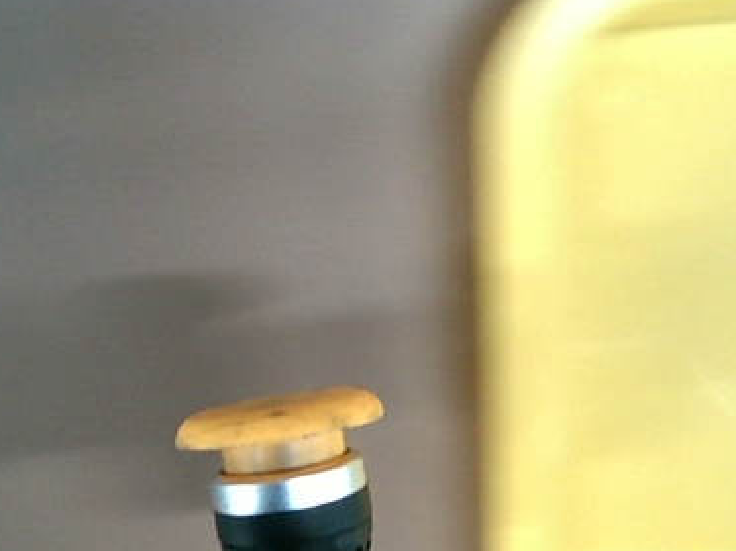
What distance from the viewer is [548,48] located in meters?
0.172

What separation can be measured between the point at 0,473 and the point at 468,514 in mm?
155

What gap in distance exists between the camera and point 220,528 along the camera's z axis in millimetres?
134

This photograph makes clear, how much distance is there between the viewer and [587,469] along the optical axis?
256 mm

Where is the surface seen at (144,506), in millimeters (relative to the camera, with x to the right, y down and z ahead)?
(-74, 77, 248)

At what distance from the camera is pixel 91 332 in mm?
220

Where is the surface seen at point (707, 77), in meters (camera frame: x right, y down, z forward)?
(0.090, -0.052, 0.204)

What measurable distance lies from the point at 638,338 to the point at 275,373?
0.371 ft

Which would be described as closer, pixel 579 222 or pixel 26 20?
pixel 26 20

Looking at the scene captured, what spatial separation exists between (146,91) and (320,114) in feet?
0.145

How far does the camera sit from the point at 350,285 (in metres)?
0.220

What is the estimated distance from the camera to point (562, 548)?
0.270 meters

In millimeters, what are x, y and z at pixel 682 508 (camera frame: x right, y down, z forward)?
(113, 84, 268)

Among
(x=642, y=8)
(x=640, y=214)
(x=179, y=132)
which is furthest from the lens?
(x=640, y=214)

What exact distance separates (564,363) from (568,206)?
52mm

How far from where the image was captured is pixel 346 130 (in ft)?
0.659

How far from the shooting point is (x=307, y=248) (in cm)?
21.4

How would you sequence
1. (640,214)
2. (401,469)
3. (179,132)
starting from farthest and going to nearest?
(401,469) > (640,214) > (179,132)

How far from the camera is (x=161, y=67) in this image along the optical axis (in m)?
0.191

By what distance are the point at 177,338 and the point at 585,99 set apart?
0.132 meters

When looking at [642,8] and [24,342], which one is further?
[24,342]

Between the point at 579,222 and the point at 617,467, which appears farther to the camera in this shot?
the point at 617,467

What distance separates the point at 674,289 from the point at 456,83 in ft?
0.307
